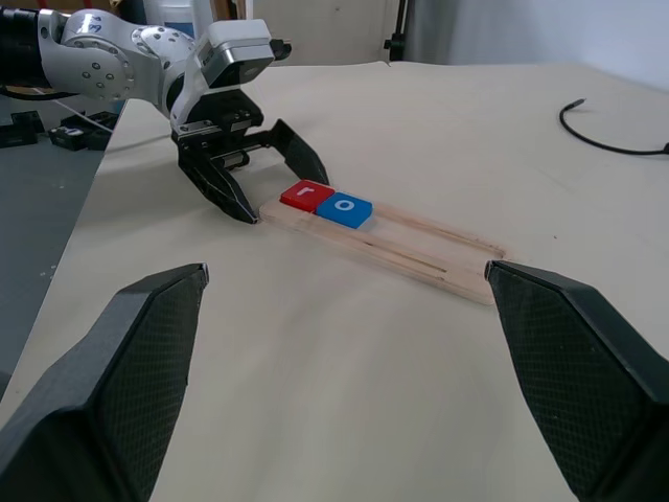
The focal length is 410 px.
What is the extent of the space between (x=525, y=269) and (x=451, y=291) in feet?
0.543

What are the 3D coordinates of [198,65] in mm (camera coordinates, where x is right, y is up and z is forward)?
(-88, 125, 276)

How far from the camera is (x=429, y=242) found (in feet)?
0.957

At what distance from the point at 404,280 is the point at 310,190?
0.369ft

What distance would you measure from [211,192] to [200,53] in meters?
0.095

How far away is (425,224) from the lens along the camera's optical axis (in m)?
0.309

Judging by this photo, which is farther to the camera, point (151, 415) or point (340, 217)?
point (340, 217)

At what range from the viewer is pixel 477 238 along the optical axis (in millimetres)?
299

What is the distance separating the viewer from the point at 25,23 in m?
0.289

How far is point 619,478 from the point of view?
2.39 inches

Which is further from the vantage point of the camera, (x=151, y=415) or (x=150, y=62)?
(x=150, y=62)

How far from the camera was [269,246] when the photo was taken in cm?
28.6

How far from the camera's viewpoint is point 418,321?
0.233 m

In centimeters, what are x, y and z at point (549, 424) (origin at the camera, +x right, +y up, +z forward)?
(4.1, -3.2, 7.6)

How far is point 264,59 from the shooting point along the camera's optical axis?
0.269 metres

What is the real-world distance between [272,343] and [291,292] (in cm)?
4.1

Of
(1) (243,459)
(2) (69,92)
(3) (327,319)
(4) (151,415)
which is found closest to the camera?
(4) (151,415)

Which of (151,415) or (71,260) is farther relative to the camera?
(71,260)

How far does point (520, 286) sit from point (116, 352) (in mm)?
78

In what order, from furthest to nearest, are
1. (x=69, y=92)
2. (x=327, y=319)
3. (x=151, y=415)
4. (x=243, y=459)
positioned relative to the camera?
(x=69, y=92) → (x=327, y=319) → (x=243, y=459) → (x=151, y=415)

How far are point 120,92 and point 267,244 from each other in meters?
0.174

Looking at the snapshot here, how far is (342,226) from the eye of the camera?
30.3cm

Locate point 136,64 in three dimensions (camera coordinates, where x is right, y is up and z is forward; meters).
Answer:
(-0.147, 0.143, 0.312)
